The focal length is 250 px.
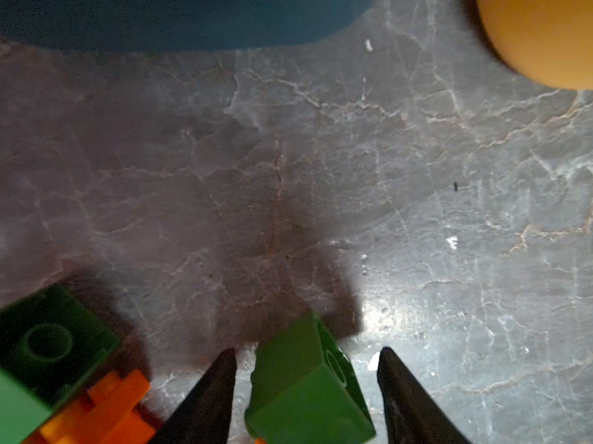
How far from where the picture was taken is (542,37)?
2.74 inches

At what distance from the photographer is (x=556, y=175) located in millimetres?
101

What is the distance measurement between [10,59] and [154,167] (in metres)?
0.053

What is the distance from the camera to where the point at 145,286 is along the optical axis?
0.330ft

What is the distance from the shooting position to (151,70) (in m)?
0.088

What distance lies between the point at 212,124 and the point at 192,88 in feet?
0.042

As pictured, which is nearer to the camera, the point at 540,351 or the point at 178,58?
the point at 178,58

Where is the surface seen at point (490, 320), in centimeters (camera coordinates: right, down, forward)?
(8.9, 4.2, 11.1)

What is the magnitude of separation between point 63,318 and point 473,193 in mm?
162

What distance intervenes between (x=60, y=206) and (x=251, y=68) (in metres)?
0.083

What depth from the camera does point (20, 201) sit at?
0.093 m

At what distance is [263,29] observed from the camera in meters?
0.083

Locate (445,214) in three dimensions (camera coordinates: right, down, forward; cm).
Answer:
(6.2, -0.3, 10.1)

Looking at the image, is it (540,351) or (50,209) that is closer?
(50,209)

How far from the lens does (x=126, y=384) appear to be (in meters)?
0.098

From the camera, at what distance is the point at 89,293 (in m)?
0.100

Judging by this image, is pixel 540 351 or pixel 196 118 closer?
pixel 196 118

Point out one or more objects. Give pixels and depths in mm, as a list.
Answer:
- green lego (300, 384): 76 mm
